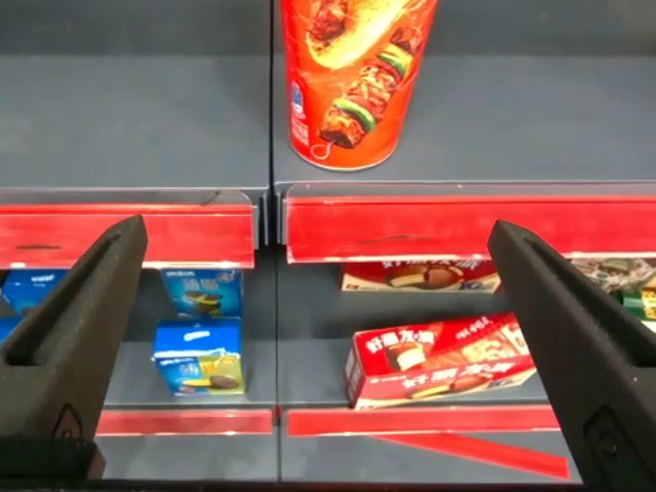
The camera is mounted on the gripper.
Input: depth of the red can near (353,75)
Round it.
Output: 21 cm
Input: What's the distance from my viewpoint to point (457,43)? Round it.
Output: 34 cm
Input: I'm trying to figure out how much farther back point (357,105) is than point (107,257). Any idea? Round it.
Output: 13 cm
Input: From this vantage point, how far off is point (164,216)? Round it.
Output: 24 cm
Input: Pick the farther one: point (181,163) or point (51,48).
Output: Point (51,48)
Input: I want to know how far point (573,436) is from the camera. Round it.
Output: 9 cm
